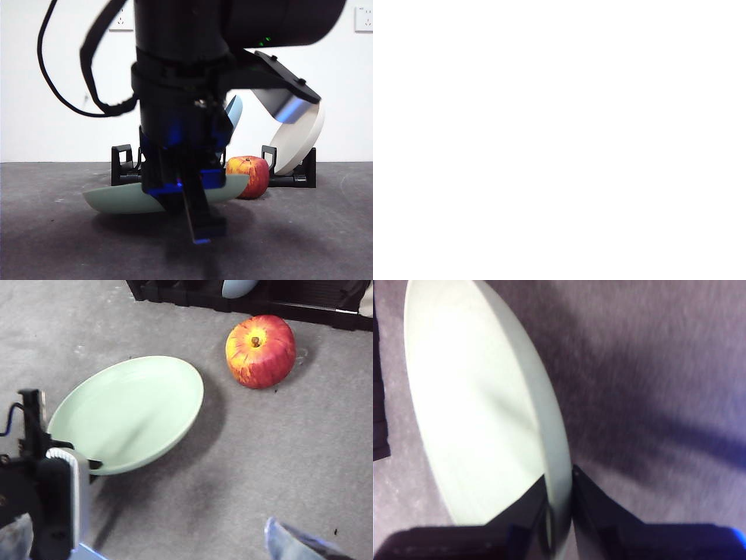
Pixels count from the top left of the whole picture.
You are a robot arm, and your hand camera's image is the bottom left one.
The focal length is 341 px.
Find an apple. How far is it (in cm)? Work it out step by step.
Position in the image: (259, 350)
Edge pixels: (260, 315), (260, 388)
Size in the image = 388 - 315 = 73 px
True size ≈ 7.4 cm
Depth = focal length × true size / size in the image = 341 × 7.4 / 73 = 34.6 cm
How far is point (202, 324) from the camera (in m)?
0.471
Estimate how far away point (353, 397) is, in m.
0.349
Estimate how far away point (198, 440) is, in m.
0.397
